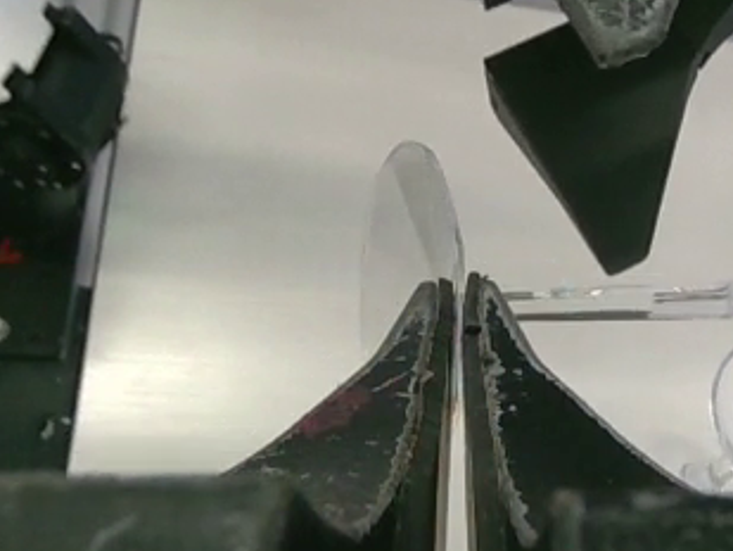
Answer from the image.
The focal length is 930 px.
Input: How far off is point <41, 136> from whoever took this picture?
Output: 47.9 cm
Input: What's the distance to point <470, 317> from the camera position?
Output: 12.5 cm
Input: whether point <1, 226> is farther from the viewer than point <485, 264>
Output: No
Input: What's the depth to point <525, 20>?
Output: 78.0 cm
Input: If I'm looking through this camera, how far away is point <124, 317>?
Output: 58.2 cm
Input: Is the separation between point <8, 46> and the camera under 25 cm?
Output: No
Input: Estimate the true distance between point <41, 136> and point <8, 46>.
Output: 4.7 cm
